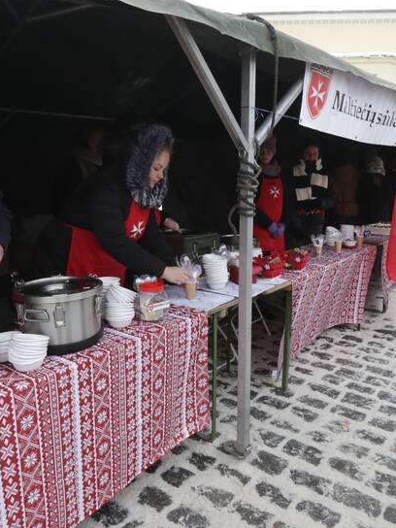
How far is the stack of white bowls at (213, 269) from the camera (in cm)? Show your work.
Edges: (215, 253), (215, 290)
Real span: about 28.0 cm
Span in the image = 290 - 253 = 37 px
Focal length: about 470 px
Distance from the camera = focal length * real span / span in the image = 470 * 28.0 / 37 = 355.7 cm
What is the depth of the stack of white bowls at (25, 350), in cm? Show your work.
Edges: (7, 352), (47, 352)
Real span: about 16.6 cm
Span in the image = 47 - 7 = 40 px
Distance from the camera = focal length * real span / span in the image = 470 * 16.6 / 40 = 195.1 cm
